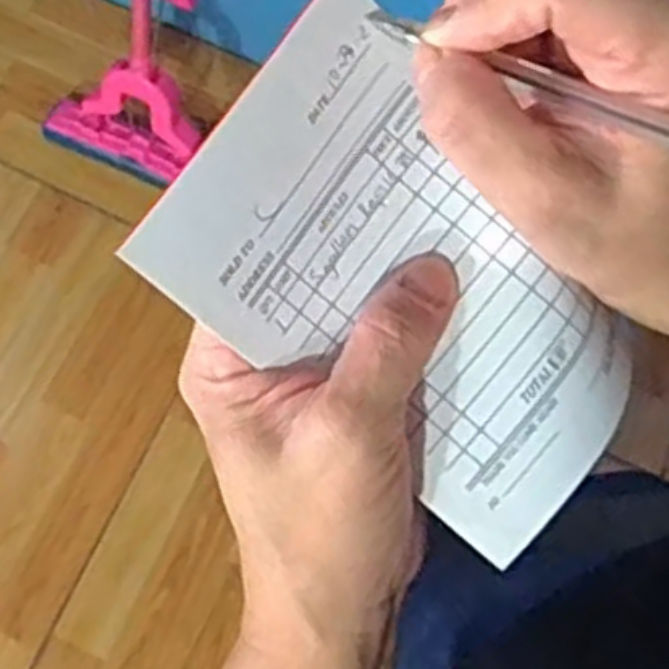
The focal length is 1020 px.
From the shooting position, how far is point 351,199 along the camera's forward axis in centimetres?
29.1

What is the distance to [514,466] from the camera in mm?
304

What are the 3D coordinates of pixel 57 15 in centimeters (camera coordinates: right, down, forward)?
(-44.1, -50.5, 154.7)

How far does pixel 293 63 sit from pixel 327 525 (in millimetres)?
122

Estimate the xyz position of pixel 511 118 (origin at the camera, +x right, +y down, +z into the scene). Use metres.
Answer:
(0.043, -0.053, 0.246)

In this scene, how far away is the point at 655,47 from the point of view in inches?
9.14

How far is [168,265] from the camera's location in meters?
0.27

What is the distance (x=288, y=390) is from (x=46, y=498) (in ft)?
3.87

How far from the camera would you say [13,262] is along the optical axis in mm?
1459

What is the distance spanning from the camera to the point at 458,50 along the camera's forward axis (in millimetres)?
252

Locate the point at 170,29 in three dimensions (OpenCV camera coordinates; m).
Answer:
(-0.258, -0.478, 1.543)

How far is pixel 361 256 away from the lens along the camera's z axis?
0.974ft

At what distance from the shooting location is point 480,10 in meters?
0.24

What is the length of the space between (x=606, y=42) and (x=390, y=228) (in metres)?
0.09

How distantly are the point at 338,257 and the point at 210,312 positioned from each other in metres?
0.04

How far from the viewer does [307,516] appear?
279mm

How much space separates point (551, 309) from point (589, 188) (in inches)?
2.25
